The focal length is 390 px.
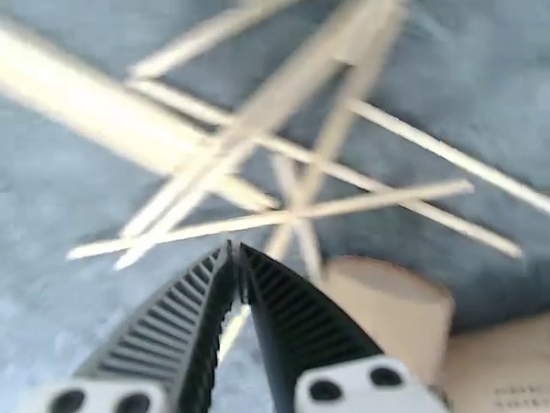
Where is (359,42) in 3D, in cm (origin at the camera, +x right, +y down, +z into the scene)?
(3.6, -6.9, 16.3)

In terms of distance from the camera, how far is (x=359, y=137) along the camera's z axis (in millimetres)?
177

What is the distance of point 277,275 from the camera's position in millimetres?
114

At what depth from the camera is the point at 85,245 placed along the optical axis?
20.1 cm

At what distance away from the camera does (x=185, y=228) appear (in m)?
0.196

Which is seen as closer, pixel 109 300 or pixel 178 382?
pixel 178 382

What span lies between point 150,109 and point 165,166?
0.087ft

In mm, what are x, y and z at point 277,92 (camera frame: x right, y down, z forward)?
(2, -51, 172)

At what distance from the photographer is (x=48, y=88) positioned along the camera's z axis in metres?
0.171

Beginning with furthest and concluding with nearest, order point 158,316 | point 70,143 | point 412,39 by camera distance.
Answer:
1. point 70,143
2. point 412,39
3. point 158,316

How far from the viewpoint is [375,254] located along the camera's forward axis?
195 millimetres

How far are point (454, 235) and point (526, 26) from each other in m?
0.095

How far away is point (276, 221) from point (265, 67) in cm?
7.1

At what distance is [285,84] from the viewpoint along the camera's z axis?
6.72 inches

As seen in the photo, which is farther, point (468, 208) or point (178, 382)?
point (468, 208)

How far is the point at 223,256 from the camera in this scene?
120 mm

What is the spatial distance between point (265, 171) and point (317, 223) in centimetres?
3.6

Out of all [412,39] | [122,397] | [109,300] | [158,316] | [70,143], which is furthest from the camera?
[109,300]

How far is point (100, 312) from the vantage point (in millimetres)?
214

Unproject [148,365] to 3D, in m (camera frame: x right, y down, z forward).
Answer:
(-0.027, 0.033, 0.082)

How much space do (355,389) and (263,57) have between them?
138 millimetres

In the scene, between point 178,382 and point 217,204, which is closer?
point 178,382

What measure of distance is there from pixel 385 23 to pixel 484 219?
0.102 metres
